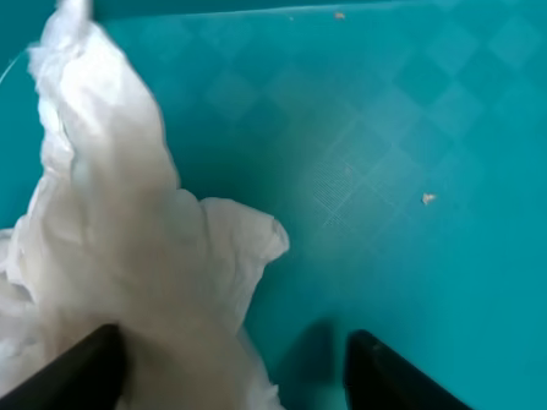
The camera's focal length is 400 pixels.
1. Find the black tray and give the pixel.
No black tray in this image
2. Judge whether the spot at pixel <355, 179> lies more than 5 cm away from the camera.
Yes
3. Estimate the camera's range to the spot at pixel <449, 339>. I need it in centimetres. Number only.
11.9
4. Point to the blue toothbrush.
Not found
